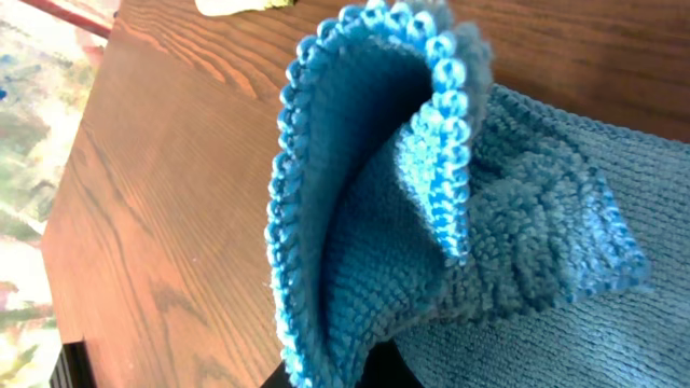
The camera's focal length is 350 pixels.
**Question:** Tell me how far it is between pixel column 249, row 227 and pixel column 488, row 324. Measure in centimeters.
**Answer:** 18.7 cm.

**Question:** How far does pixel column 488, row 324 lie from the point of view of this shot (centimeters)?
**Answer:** 13.4 cm.

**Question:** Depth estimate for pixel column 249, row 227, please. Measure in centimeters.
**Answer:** 26.9 cm.

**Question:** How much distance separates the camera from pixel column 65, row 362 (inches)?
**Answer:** 16.8 in.

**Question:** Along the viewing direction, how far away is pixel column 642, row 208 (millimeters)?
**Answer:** 119 mm.

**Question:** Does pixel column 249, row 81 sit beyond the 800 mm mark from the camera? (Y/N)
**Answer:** N.

